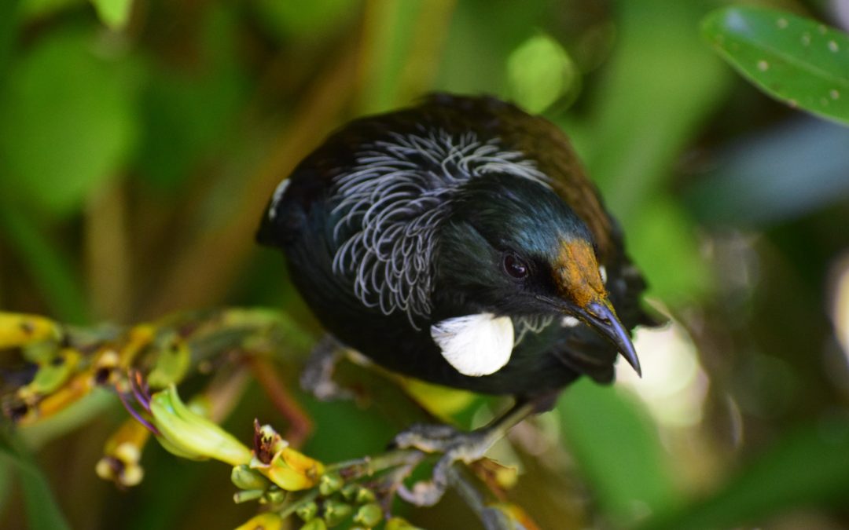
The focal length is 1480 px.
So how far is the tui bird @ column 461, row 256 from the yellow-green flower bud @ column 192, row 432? 7.7 centimetres
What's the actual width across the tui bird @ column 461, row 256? 10.1 centimetres
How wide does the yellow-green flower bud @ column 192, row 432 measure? 1.0 centimetres
